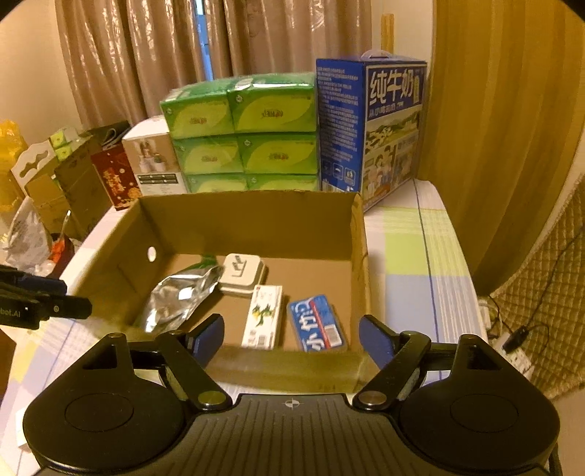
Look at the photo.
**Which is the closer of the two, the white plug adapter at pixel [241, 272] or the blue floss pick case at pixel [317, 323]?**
the blue floss pick case

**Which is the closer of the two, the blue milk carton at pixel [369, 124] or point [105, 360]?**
point [105, 360]

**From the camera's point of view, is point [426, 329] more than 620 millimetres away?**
no

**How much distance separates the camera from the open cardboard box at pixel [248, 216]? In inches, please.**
14.9 inches

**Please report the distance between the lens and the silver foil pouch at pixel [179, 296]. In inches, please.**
14.0 inches

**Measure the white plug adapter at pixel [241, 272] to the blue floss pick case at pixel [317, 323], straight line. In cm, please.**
13.3 centimetres

